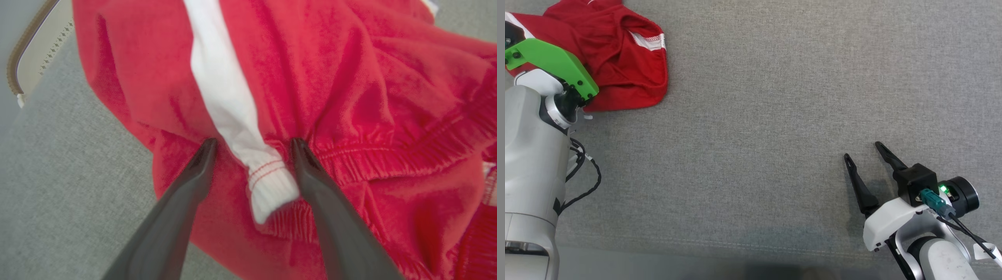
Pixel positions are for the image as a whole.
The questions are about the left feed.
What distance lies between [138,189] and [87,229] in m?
0.040

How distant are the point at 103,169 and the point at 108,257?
0.050 meters

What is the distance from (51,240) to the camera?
0.105 metres

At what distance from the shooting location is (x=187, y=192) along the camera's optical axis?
2.88 inches

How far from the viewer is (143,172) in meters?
0.105

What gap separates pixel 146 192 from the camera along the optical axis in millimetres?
104

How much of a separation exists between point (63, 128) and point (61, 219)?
54 mm

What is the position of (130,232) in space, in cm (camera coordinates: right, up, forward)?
(-6.6, -5.5, 10.3)

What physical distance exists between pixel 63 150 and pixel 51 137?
13 mm

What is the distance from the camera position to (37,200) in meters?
0.107

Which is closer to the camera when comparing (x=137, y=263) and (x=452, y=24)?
(x=137, y=263)

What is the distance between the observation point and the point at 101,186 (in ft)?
0.347

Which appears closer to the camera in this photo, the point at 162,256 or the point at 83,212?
the point at 162,256

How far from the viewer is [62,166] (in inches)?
4.27

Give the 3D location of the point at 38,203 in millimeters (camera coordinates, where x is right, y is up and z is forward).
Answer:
(-127, -43, 107)

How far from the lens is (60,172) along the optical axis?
108 millimetres

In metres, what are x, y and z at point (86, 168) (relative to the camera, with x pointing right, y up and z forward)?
(-0.095, -0.020, 0.107)

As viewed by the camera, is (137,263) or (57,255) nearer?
(137,263)

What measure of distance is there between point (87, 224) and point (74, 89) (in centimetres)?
8.2

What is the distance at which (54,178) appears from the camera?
0.355ft
